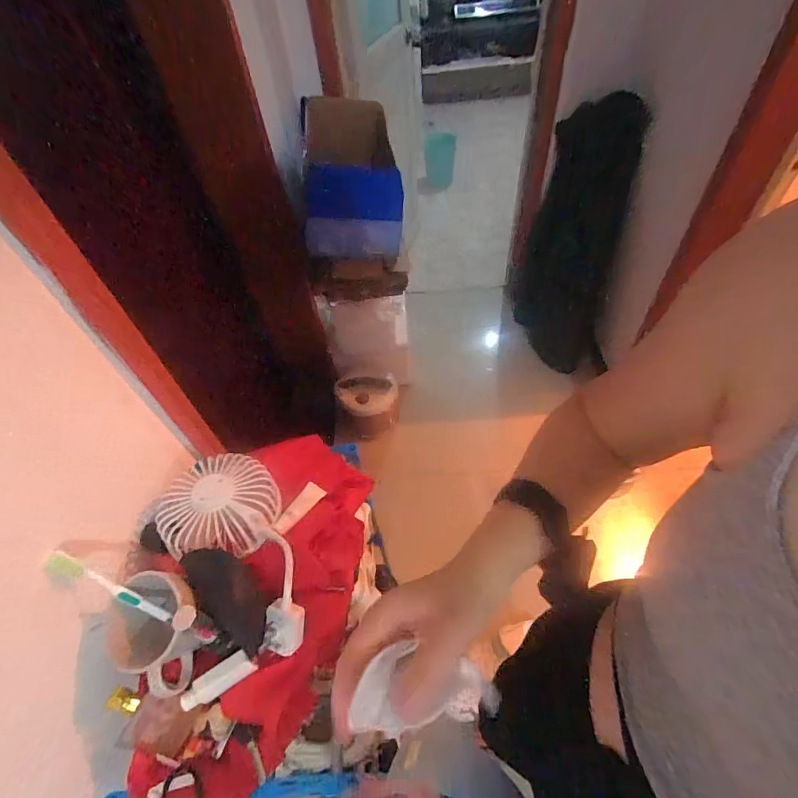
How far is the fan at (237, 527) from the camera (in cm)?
50.9
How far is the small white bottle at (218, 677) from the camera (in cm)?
44.1
